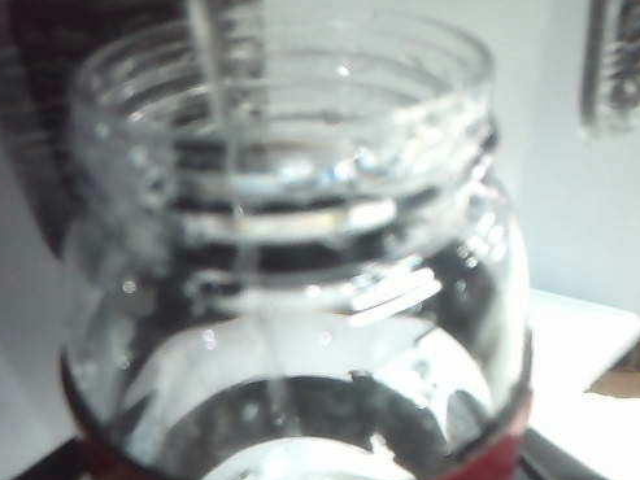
- Find the depth of point (588,363).
- 23.2 centimetres
- Find the depth of point (516,69).
- 24.1 centimetres
- Find the depth of point (548,17).
- 22.4 centimetres
- Find the depth of point (588,262).
- 24.1 centimetres
